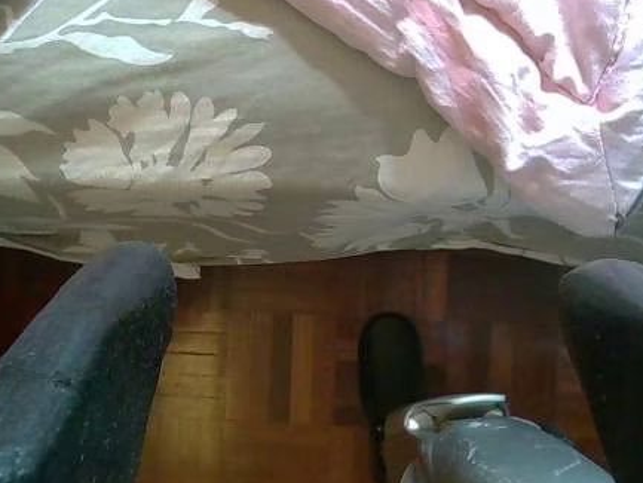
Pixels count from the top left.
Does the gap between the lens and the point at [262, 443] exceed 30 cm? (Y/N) Y
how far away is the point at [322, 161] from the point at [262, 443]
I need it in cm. Approx. 49.7 cm
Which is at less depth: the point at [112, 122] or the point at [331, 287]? The point at [112, 122]
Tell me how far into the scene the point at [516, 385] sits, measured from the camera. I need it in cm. Approx. 68.3 cm
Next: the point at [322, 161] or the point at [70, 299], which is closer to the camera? The point at [70, 299]
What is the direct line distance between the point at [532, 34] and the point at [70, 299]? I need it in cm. Approx. 22.3 cm
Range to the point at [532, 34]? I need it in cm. Approx. 24.2 cm
